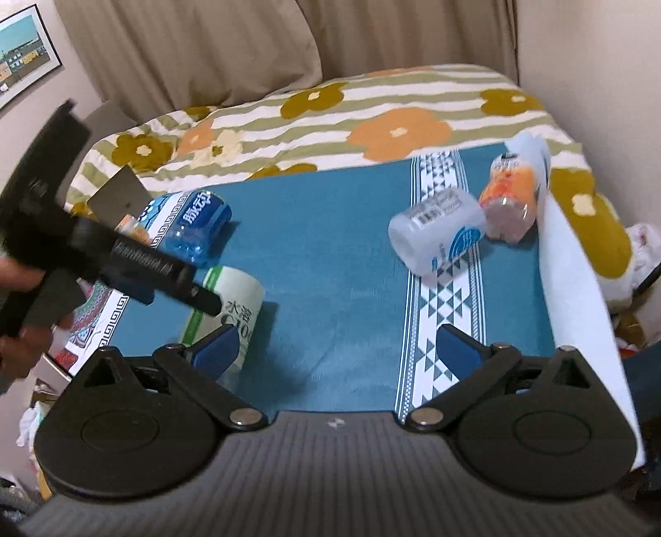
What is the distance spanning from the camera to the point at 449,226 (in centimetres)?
24.4

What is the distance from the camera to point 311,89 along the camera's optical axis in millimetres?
1144

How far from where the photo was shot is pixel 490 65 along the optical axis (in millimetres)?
1105

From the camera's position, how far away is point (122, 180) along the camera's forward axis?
0.820 m

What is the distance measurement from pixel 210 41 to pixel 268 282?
144.6 cm

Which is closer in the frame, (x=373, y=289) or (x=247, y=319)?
(x=247, y=319)

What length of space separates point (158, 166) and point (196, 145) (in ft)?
0.674

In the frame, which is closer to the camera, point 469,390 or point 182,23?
point 469,390

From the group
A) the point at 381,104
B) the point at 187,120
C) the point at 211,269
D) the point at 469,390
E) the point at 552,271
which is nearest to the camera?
the point at 469,390

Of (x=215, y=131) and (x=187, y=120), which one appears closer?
(x=215, y=131)

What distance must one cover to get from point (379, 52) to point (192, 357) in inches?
58.74

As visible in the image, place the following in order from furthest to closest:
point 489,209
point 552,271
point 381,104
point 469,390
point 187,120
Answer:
point 187,120 → point 381,104 → point 489,209 → point 552,271 → point 469,390

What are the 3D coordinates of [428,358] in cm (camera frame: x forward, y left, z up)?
(23.2, -7.6, -8.3)

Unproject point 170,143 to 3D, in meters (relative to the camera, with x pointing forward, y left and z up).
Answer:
(1.278, 0.803, 0.552)

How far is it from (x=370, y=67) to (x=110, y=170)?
1.288m

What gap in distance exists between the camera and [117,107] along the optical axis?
53.14 inches

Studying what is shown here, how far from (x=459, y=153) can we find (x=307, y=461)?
43.0 cm

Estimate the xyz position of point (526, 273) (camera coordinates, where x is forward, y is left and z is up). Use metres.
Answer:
(0.248, -0.179, -0.016)

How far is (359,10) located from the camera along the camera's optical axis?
1.029 meters

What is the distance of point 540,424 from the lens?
0.046 metres

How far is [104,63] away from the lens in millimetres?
1133

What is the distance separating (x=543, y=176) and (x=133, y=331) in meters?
0.523

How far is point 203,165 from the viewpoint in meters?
1.029
